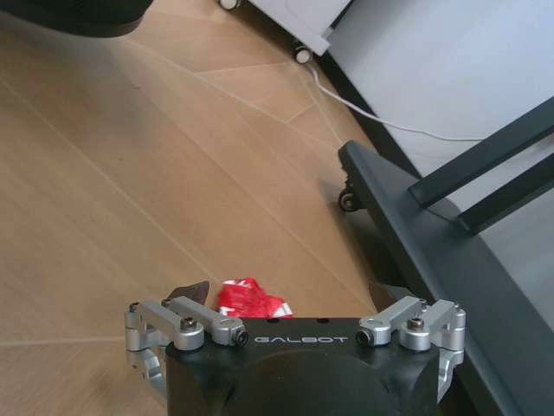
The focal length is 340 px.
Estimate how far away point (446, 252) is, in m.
0.477
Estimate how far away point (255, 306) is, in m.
0.273
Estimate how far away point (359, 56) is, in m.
1.128
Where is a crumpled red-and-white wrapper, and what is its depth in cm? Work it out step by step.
Location: (252, 300)
Edges: (218, 298), (281, 298)
Size in the image = 281 - 218 = 63 px
Physical size: about 5.4 cm
Depth = focal length * physical size / size in the image = 340 * 5.4 / 63 = 29.1 cm
